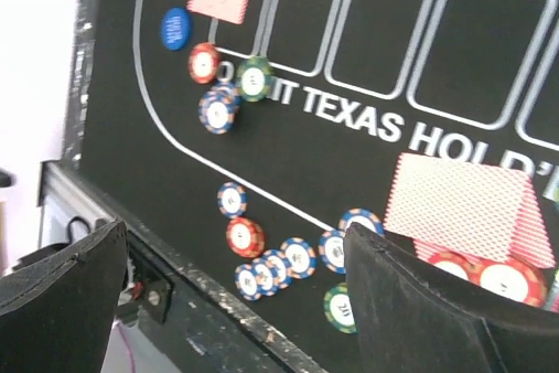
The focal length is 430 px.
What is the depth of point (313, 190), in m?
0.405
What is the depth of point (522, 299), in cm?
28.2
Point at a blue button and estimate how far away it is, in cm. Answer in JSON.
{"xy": [176, 20], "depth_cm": 51.6}
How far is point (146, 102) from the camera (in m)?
0.578
